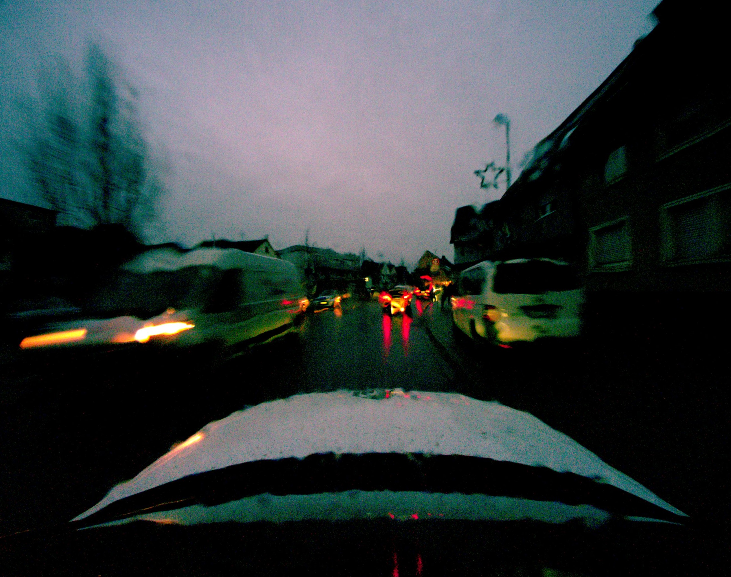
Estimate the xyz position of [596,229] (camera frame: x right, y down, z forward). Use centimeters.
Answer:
(859, -216, 1041)

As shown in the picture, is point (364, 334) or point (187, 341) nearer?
point (187, 341)

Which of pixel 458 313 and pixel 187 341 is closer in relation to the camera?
pixel 187 341

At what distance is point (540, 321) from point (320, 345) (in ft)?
16.6

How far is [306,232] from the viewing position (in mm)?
21357

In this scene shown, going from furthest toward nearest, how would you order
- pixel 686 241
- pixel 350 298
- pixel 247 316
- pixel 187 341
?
1. pixel 350 298
2. pixel 686 241
3. pixel 247 316
4. pixel 187 341

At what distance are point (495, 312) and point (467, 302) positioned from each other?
1.79 m

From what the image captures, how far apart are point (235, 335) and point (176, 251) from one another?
228 cm

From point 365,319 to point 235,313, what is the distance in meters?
8.73

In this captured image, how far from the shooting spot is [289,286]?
8013 mm

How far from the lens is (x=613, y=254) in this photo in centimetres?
982

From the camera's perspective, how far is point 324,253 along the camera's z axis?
59297 mm

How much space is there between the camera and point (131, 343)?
3.90 meters

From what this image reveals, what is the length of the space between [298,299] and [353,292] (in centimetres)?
3077

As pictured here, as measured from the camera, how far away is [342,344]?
7557mm

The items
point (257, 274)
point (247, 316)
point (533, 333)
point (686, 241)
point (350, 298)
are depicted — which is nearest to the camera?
point (533, 333)

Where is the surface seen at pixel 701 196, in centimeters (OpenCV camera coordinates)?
(819, -222, 677)

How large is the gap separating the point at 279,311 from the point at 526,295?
5.64 metres

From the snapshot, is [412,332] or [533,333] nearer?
[533,333]

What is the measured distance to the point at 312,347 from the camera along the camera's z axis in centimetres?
714

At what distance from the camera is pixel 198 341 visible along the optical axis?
4196 millimetres

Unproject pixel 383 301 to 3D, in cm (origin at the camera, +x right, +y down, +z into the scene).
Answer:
(84, 93, 1769)

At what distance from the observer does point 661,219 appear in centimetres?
781
